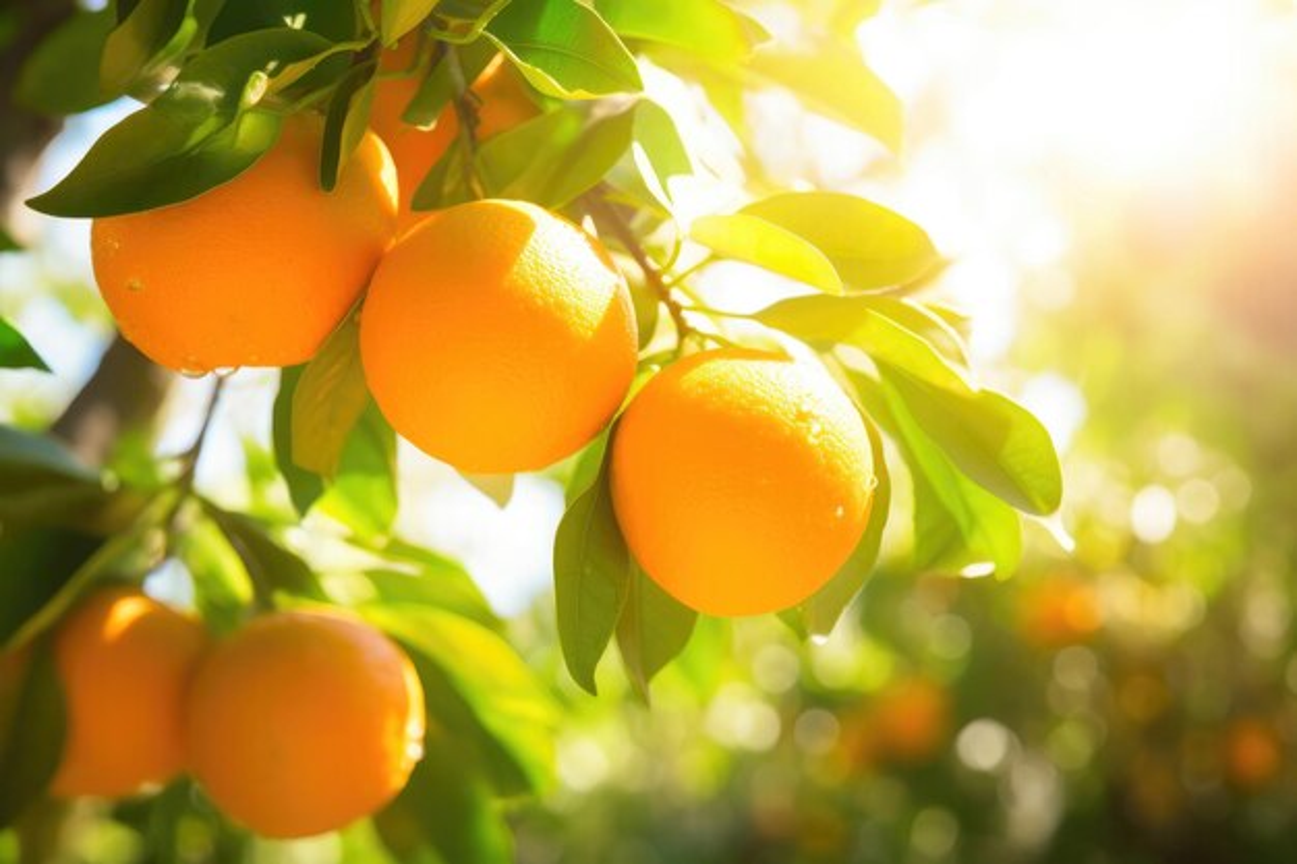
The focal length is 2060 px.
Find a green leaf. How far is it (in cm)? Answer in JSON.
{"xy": [185, 131], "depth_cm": 48.0}
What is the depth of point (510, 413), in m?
0.484
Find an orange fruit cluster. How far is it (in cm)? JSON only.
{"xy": [504, 347], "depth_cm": 48.3}
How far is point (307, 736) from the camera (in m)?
0.579
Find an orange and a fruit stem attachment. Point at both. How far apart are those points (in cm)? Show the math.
Orange: at (249, 257), depth ≈ 49.1 cm
Fruit stem attachment: at (641, 262), depth ≈ 55.4 cm
Difference in the image plane ≈ 9.3 cm
Depth difference = 55.4 - 49.1 = 6.3 cm
Distance = √(difference in the image plane² + depth difference²) = √(9.3² + 6.3²) = 11.2 cm
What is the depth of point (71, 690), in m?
0.624
